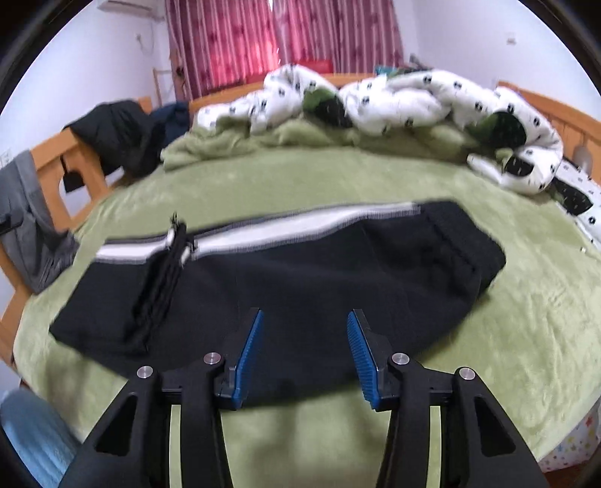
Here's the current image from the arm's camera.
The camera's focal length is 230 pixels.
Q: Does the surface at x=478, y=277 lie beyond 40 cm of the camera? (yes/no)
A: no
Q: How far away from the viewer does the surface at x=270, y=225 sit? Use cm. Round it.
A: 33 cm, roughly.
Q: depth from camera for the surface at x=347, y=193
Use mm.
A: Its depth is about 439 mm.
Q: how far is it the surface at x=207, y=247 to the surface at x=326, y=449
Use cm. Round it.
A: Best guess: 30 cm.
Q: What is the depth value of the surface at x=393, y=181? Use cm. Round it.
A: The depth is 47 cm.
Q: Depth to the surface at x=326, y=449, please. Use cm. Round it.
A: About 14 cm.
